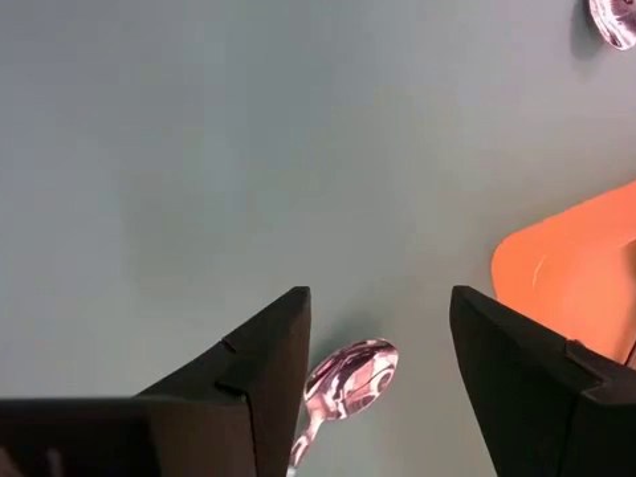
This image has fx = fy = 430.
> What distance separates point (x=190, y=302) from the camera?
It's about 207 millimeters away.
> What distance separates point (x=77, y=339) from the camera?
It's about 200 millimeters away.
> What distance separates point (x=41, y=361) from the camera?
It's about 199 millimeters away.
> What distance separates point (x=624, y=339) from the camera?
It's about 269 millimeters away.
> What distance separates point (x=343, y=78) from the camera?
It's about 201 millimeters away.
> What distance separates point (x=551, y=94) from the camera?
It's about 225 millimeters away.
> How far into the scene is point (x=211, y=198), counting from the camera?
It's 200 millimeters away.
